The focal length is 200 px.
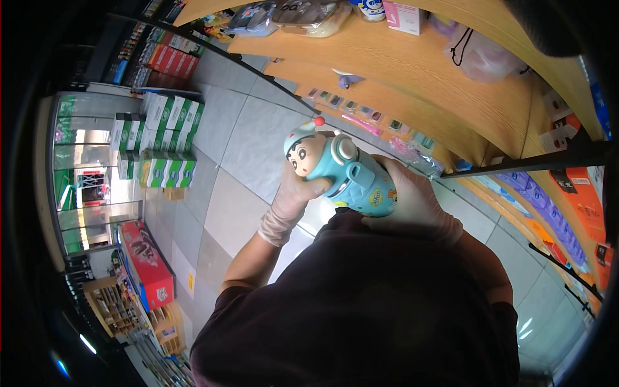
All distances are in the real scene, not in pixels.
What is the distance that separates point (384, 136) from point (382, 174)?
0.968m

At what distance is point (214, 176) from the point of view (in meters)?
1.863

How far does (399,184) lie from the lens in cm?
25.8

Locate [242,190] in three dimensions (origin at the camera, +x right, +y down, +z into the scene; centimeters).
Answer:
(-68.3, -6.8, 177.6)

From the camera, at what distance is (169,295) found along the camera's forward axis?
2384 mm

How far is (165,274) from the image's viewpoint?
2328mm

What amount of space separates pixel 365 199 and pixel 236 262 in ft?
0.854

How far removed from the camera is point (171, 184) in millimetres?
1798

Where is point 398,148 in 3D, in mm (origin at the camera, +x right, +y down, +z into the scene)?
(474, -282, 1045)

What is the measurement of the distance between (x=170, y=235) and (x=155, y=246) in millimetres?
783

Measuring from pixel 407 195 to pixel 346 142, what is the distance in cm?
11.2

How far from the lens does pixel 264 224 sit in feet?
1.009

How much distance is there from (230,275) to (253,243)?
3.42 inches

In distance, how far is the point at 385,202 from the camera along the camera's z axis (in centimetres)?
26.4

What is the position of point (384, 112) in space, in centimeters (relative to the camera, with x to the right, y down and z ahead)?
(25.0, -31.0, 64.4)

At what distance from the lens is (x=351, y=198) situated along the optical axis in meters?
0.257

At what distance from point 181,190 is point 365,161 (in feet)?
8.020

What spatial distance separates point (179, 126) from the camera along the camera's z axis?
1.720 metres
